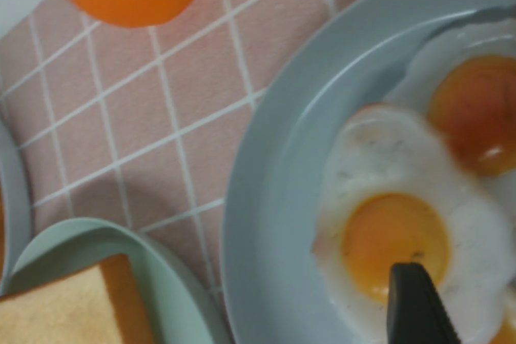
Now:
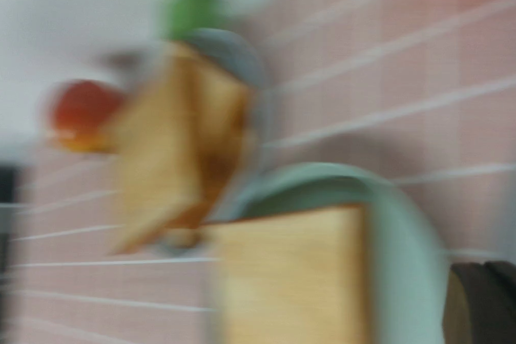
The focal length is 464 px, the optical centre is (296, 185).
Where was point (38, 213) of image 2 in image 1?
out of view
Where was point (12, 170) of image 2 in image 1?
out of view
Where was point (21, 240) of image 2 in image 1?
out of view
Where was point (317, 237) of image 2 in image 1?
[84, 302]
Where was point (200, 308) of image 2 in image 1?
out of view
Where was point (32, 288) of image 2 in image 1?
out of view
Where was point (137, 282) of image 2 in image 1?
out of view
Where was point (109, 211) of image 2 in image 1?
out of view
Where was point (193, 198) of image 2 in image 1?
out of view
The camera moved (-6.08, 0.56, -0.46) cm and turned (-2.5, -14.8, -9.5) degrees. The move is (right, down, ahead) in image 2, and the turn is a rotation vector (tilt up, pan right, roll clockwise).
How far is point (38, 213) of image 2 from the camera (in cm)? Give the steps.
Same point in image 1: out of view, so can't triangulate
Depth ≈ 71.7 cm
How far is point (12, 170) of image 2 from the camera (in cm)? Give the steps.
Same point in image 1: out of view, so can't triangulate
Depth ≈ 107.1 cm
